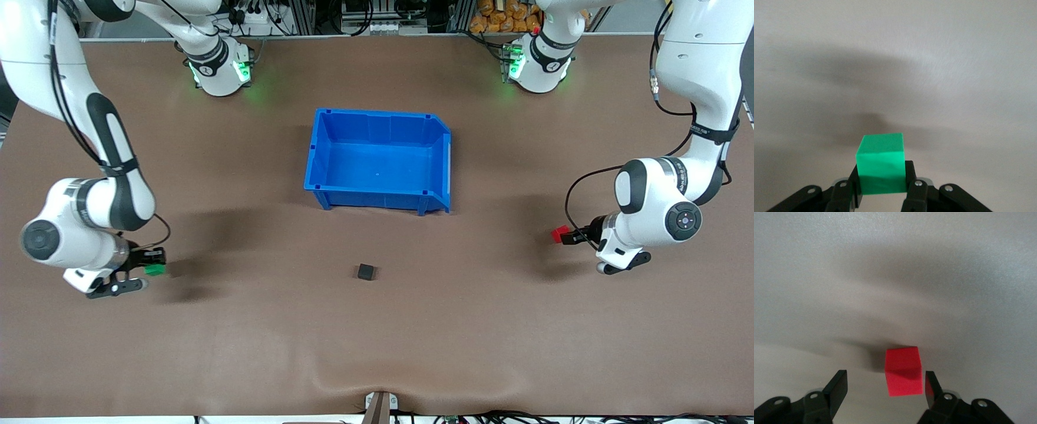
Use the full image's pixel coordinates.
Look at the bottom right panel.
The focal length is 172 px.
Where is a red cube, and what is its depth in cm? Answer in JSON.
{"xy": [904, 371], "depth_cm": 15.1}
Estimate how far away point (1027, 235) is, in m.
0.130
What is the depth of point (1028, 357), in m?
0.176
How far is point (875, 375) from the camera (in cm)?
18.8
